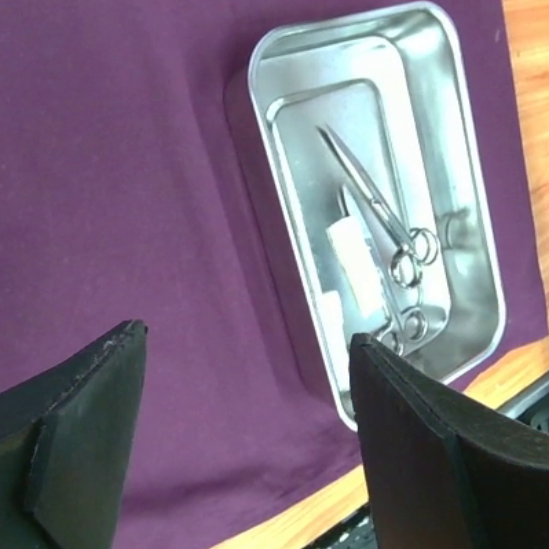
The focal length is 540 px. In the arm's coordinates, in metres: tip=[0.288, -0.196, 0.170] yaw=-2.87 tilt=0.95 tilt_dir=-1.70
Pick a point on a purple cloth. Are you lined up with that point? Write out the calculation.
Purple cloth: at (21, 182)
Spot straight below the gripper: (109, 295)
Error right in the image ≈ -0.045 m
Error up in the image ≈ 0.056 m
Image right, in the arm's axes = (cos(yaw), sin(yaw)) = (cos(-2.87), sin(-2.87)) = (-0.963, -0.268)
Image up, in the arm's axes = (-sin(yaw), cos(yaw)) = (0.268, -0.963)
Move = error right * image right + error up * image up = -0.045 * (-0.963, -0.268) + 0.056 * (0.268, -0.963) = (0.058, -0.042) m
New position = tip + move = (0.288, -0.196) + (0.058, -0.042) = (0.346, -0.238) m
Length of the move = sqrt(0.058^2 + (-0.042)^2) = 0.072 m
Lined up (within 0.02 m)? 0.072 >= 0.02, so no
